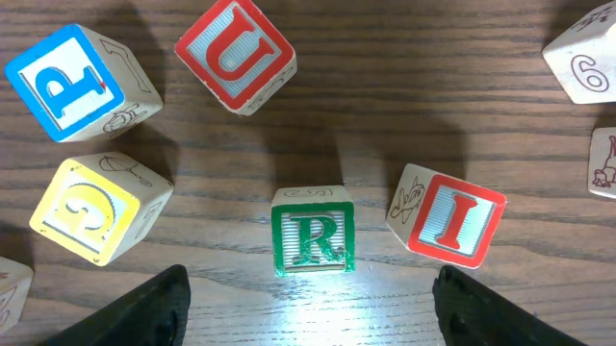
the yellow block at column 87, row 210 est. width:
0.03 metres.
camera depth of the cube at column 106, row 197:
0.11 metres.
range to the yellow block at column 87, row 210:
0.11 metres.
